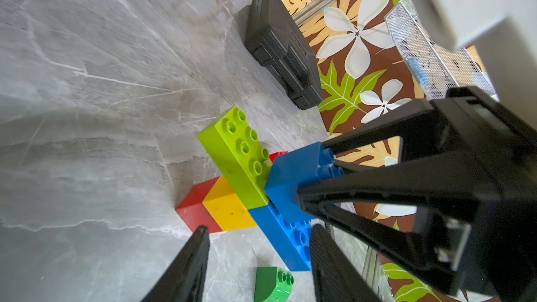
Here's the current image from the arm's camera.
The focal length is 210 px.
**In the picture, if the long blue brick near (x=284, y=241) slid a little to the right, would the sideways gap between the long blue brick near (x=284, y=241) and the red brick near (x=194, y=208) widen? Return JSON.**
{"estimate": "yes"}

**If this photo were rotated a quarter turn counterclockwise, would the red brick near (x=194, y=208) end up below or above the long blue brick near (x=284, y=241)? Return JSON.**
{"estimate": "below"}

